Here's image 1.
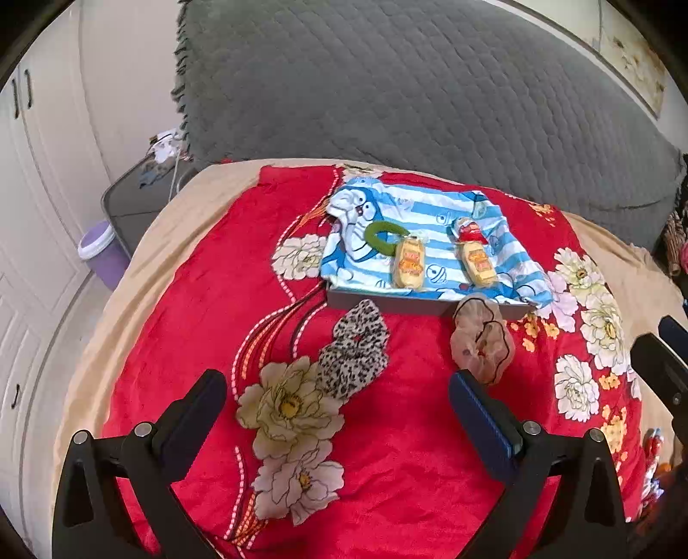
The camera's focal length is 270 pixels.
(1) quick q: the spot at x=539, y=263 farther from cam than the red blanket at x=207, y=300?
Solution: yes
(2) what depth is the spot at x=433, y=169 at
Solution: 638 millimetres
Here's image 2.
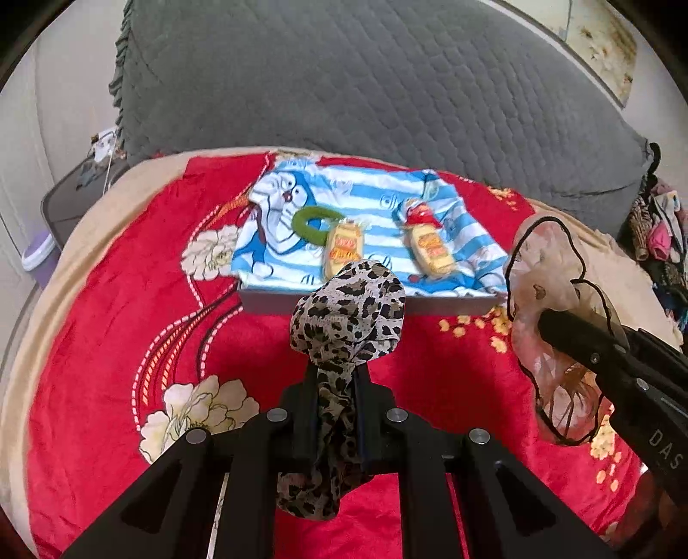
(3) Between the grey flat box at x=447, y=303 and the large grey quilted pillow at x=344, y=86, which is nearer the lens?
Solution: the grey flat box
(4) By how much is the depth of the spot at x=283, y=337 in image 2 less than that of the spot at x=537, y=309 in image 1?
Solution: 64 millimetres
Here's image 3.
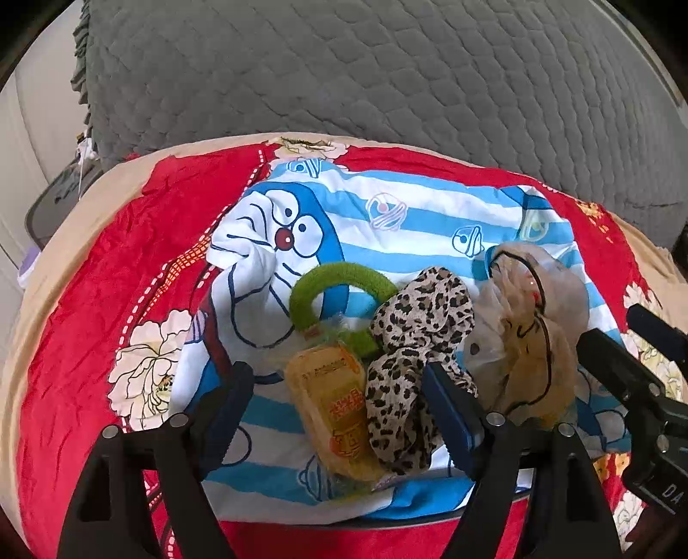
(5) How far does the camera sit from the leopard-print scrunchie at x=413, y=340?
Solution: 135 millimetres
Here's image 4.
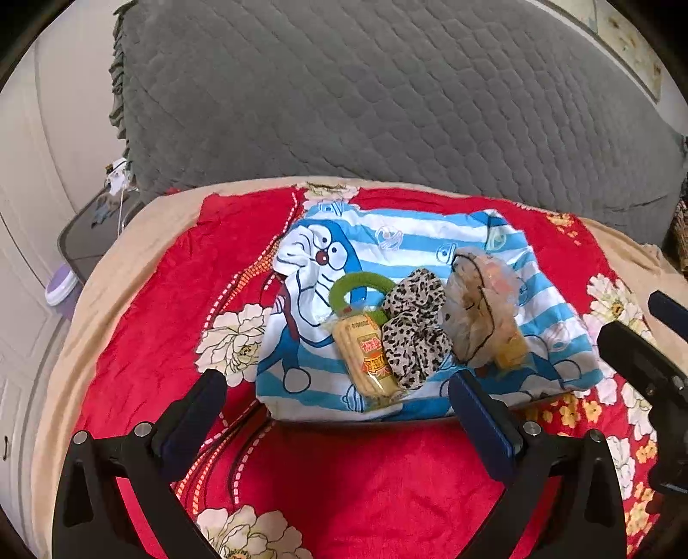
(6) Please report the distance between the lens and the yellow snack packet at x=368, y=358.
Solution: 215 millimetres
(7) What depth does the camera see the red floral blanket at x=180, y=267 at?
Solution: 324 millimetres
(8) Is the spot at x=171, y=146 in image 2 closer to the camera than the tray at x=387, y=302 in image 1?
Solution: no
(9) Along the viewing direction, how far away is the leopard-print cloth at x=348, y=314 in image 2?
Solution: 108 millimetres
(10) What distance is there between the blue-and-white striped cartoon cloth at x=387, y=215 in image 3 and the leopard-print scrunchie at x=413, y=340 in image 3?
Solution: 123 millimetres
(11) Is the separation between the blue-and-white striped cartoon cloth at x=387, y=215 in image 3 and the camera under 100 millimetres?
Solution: no
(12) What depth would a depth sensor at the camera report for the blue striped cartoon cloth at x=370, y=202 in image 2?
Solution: 418 millimetres
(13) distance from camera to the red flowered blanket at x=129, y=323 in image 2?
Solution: 222 millimetres
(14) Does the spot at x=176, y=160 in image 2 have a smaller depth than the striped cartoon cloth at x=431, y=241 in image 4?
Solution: no
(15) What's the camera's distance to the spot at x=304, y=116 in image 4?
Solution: 433 millimetres
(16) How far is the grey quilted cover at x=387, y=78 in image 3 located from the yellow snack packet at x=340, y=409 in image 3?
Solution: 442 millimetres
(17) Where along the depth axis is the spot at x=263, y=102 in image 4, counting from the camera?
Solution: 408 millimetres
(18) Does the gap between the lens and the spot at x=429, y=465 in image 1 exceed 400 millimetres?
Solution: no
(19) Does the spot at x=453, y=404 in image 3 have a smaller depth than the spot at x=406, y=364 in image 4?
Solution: yes
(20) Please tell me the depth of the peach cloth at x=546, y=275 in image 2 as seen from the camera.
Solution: 99 millimetres
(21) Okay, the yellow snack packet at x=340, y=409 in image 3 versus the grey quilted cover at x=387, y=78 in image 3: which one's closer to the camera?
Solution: the yellow snack packet
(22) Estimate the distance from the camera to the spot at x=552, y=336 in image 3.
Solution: 103 millimetres
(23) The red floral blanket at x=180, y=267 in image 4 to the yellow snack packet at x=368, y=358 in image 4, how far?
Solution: 285 millimetres
